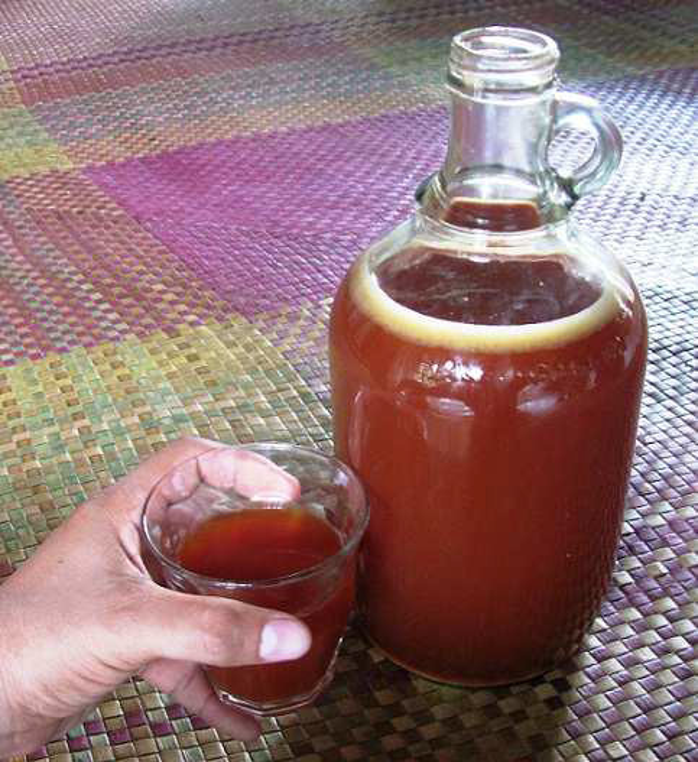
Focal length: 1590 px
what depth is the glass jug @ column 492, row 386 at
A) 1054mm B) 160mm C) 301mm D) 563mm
D
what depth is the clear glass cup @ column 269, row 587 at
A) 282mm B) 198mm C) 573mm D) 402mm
C
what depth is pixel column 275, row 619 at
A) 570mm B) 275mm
A
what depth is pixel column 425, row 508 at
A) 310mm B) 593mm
B
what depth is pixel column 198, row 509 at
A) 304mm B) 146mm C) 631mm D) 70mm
C
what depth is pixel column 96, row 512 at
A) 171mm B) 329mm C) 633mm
C
